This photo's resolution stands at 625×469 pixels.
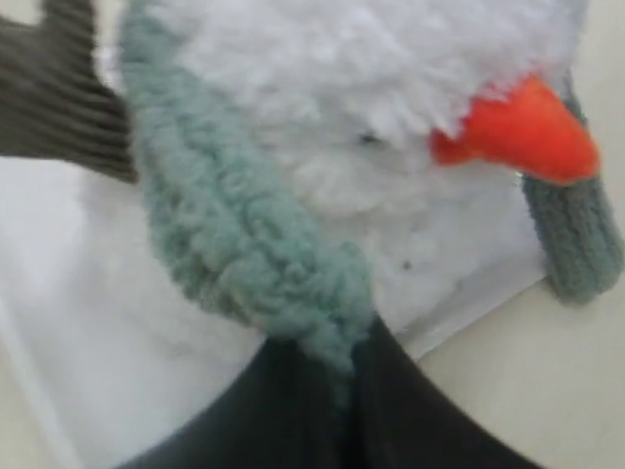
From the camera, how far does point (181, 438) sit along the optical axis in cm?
7.0

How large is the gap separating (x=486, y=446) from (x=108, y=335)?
0.658 feet

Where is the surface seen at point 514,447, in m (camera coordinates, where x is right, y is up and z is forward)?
(0.081, -0.085, 0.246)

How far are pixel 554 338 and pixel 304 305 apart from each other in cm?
20.3

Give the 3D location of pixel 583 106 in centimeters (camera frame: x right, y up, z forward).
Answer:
(15.2, 7.2, 33.5)

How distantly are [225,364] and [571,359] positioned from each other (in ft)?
0.489

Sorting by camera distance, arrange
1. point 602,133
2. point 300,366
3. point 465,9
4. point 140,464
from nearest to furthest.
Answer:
point 140,464 → point 300,366 → point 465,9 → point 602,133

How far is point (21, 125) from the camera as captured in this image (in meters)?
0.130

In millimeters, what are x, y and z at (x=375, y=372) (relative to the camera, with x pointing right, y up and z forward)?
(9, -20, 89)

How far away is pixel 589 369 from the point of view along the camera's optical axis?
0.265 meters

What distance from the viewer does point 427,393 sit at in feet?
0.276

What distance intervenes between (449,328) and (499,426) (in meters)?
0.043

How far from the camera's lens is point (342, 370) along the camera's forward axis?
0.306ft

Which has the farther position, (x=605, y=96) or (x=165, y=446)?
(x=605, y=96)

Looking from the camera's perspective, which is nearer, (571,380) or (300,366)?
(300,366)

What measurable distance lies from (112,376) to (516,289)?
0.575ft

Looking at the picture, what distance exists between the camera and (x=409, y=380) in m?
0.087

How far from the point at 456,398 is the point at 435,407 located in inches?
7.18

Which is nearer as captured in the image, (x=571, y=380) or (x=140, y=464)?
(x=140, y=464)

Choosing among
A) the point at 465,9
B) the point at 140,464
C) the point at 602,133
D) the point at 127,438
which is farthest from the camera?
the point at 602,133

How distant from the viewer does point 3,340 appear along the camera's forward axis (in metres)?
0.238

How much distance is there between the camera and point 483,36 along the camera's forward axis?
0.114 metres

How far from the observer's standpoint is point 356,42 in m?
0.110
